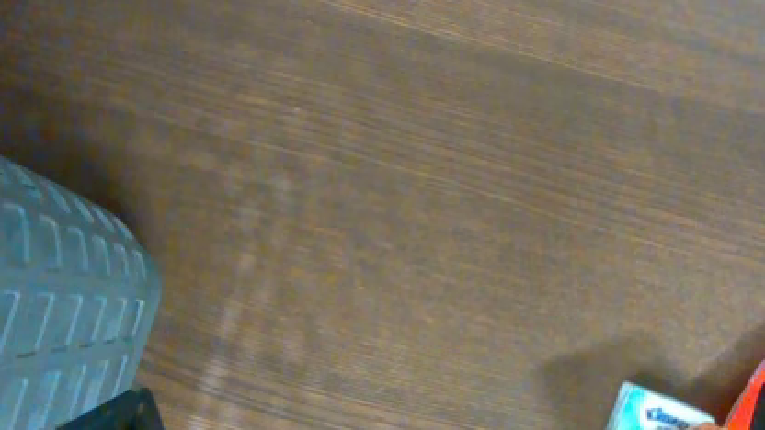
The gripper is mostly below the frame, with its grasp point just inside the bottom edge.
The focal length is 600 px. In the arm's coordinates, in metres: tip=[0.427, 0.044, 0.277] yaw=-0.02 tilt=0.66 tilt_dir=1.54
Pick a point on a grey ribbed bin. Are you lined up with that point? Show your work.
Grey ribbed bin: at (15, 285)
Where the gripper would land if it went straight down: (456, 352)
Gap right in the image ≈ -0.169 m
Gap up in the image ≈ 0.029 m
Image right, in the arm's axes = (cos(yaw), sin(yaw)) = (cos(-0.02), sin(-0.02)) = (1.000, -0.020)
Image up, in the arm's axes = (-sin(yaw), cos(yaw)) = (0.020, 1.000)
Move = gap right × image right + gap up × image up = -0.169 × (1.000, -0.020) + 0.029 × (0.020, 1.000) = (-0.168, 0.032) m
Goal = tip + move = (0.427, 0.044) + (-0.168, 0.032) = (0.259, 0.076) m
Distance to move = √((-0.168)² + 0.032²) = 0.171 m
Lined up (within 0.02 m)? 0.171 ≥ 0.02, so no
